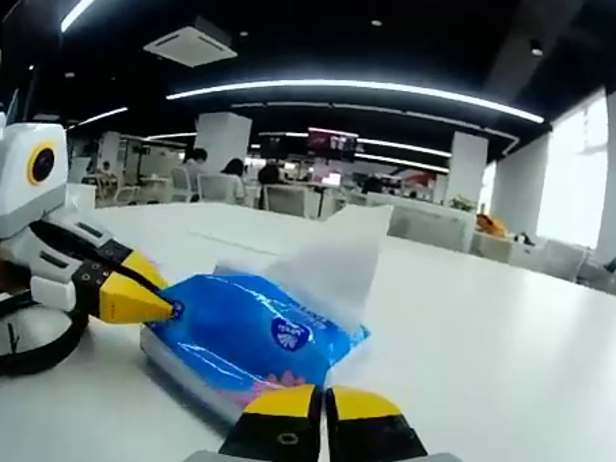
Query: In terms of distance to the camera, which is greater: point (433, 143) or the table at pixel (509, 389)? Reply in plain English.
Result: Of the pair point (433, 143) and the table at pixel (509, 389), the one farther out is point (433, 143).
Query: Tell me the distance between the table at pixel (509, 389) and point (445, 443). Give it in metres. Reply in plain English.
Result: The real-world distance between the table at pixel (509, 389) and point (445, 443) is approximately 0.102 m.
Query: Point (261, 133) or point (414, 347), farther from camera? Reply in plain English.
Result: Looking at point (261, 133) and point (414, 347), the one further back is point (261, 133).
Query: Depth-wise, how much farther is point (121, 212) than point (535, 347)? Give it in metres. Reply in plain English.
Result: The offset in depth of point (121, 212) relative to point (535, 347) is 0.506 m.
